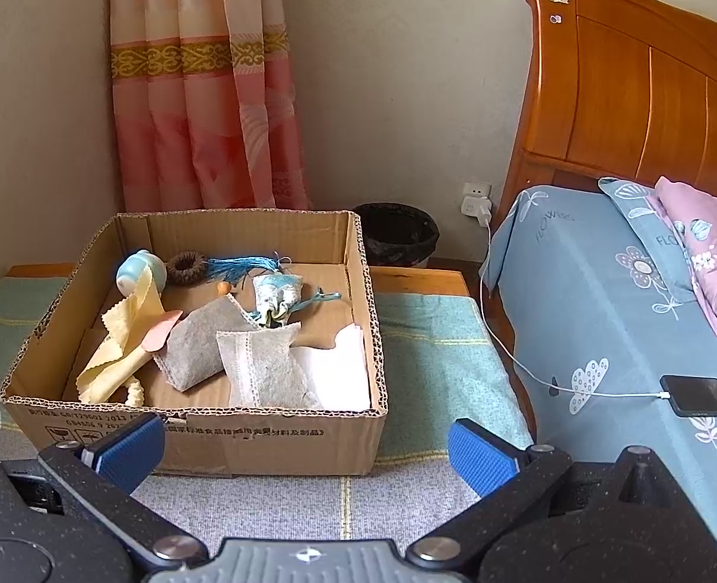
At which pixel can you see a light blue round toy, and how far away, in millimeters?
(136, 269), 356 millimeters

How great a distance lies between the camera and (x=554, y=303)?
85.2 centimetres

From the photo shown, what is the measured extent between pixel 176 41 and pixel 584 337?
0.89m

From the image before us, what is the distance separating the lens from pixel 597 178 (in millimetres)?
1032

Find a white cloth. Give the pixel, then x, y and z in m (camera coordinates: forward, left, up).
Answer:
(340, 370), at (0.321, 0.013, -0.057)

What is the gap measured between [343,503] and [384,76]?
1.06 m

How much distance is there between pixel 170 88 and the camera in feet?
2.20

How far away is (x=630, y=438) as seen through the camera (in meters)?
0.56

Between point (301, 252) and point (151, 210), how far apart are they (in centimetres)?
48.7

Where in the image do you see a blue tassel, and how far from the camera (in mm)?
[239, 265], 438 mm

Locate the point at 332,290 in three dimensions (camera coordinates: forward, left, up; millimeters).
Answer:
(428, 25, 1)

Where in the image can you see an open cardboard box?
[263,437]

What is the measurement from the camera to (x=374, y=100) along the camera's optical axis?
109.9cm

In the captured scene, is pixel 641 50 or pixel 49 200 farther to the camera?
pixel 641 50

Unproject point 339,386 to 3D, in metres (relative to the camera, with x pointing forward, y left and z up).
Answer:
(0.312, 0.013, -0.068)

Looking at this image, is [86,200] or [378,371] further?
[86,200]

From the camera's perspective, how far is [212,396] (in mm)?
312

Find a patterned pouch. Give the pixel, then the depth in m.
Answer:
(278, 292), 0.376 m

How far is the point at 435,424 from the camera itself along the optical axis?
1.077 feet

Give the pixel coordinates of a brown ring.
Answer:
[186,267]

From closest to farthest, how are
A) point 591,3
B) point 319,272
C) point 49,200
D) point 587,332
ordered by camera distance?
1. point 319,272
2. point 49,200
3. point 587,332
4. point 591,3

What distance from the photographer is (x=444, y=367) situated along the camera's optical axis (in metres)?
0.38

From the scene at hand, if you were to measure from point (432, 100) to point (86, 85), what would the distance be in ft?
2.79
